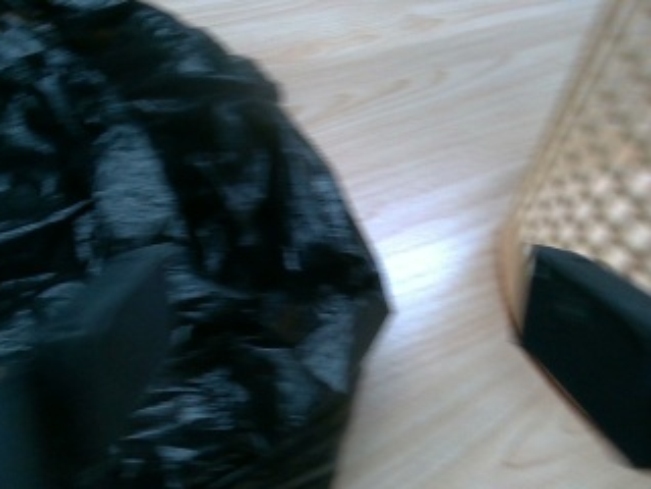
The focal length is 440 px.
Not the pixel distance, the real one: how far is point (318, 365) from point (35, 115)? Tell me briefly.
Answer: Roughly 155 mm.
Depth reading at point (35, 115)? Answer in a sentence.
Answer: Its depth is about 178 mm.
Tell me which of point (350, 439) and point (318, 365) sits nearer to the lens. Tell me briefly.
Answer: Point (318, 365).
